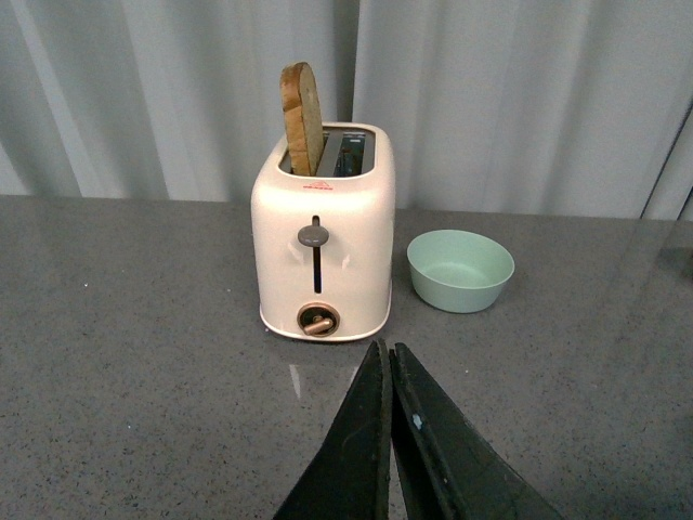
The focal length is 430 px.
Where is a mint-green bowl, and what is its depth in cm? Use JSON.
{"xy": [460, 270], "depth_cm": 53.1}
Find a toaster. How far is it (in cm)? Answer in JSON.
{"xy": [323, 249], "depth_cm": 35.2}
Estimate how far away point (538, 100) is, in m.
0.595
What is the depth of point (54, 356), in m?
0.411
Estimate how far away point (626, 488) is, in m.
0.314
